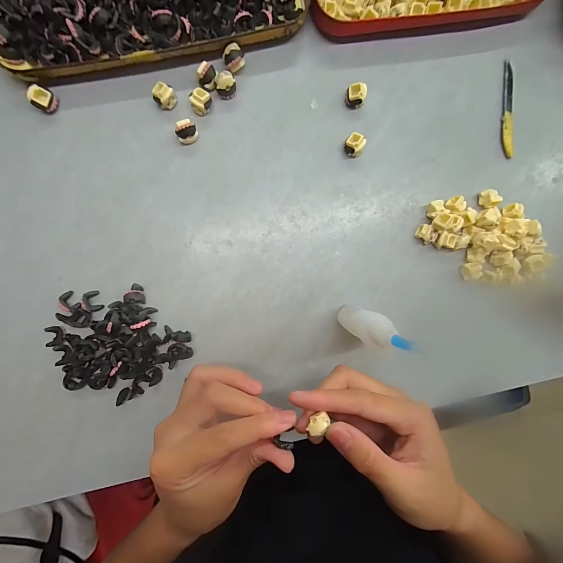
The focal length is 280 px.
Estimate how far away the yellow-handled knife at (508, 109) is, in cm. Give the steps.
Edges: (507, 59), (506, 159)
Real size across the view ≈ 8.6 cm
Size in pixels = √((507 - 506)² + (159 - 59)²) = 100 px
Distance from the camera = focal length · real size / size in pixels = 280 · 8.6 / 100 = 24.1 cm
